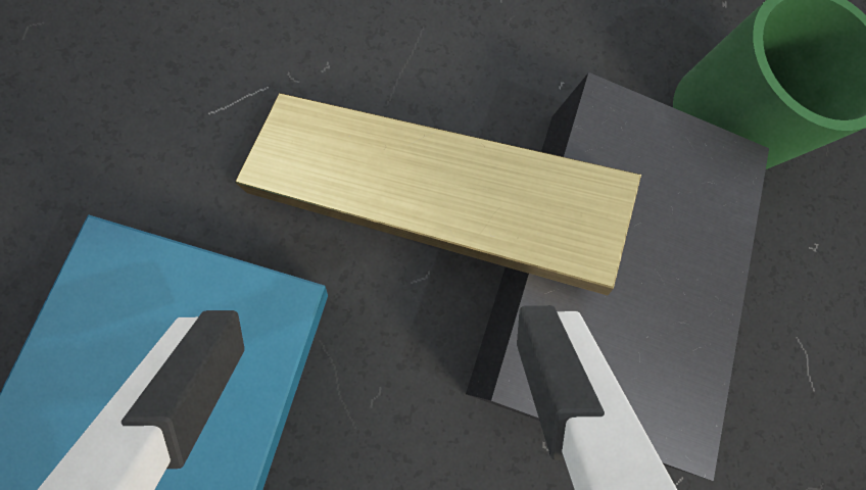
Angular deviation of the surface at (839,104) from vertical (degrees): 2
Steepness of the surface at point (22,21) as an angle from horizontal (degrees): 0
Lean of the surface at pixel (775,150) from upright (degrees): 2
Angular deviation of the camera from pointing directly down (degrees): 16
